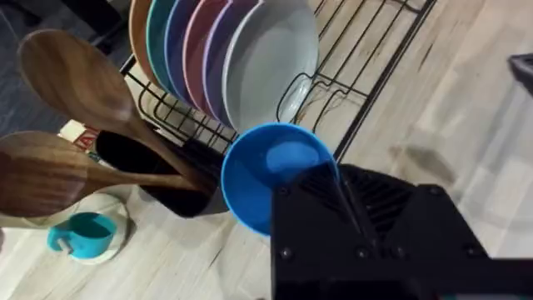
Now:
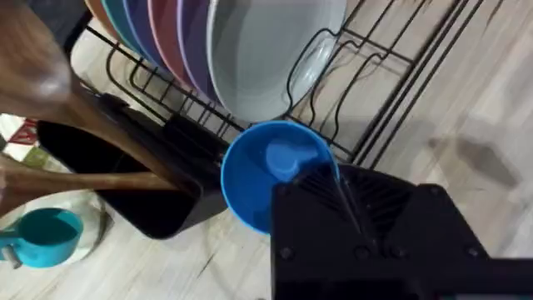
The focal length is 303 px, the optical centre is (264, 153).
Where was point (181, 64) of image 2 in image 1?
[201, 95]
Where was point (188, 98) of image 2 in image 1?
[200, 126]
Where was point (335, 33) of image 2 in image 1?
[310, 76]
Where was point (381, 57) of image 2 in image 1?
[345, 93]
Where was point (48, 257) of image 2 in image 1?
[91, 249]
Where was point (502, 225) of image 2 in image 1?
hidden
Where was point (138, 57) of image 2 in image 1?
[161, 95]
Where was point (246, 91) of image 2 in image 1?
[246, 117]
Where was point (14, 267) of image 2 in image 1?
[68, 252]
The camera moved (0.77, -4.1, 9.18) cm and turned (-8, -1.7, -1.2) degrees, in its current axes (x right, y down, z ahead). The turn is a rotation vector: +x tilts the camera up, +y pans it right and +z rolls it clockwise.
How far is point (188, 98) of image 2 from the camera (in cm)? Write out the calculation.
In image 1: (200, 126)
Lens distortion: small
Without the rotation = (200, 126) rotated by (8, 1.7, 1.2) degrees = (209, 82)
Shift in x = 209 - 188 = 21 px
Pixels from centre = 209 - 264 = -55 px
Depth = (focal length * move right - pixels from centre * move ahead) / shift = (303 * 0.77 - (-55) * 9.18) / 21 = (233.31 - (-504.9)) / 21 = 738.21 / 21 = 35.2 cm
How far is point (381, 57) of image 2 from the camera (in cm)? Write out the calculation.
In image 1: (345, 93)
Lens distortion: small
Without the rotation = (345, 93) rotated by (8, 1.7, 1.2) degrees = (360, 49)
Shift in x = 360 - 381 = -21 px
Pixels from centre = 360 - 264 = 96 px
Depth = (focal length * move right - pixels from centre * move ahead) / shift = (303 * 0.77 - 96 * 9.18) / (-21) = (233.31 - 881.28) / (-21) = -647.97 / (-21) = 30.9 cm
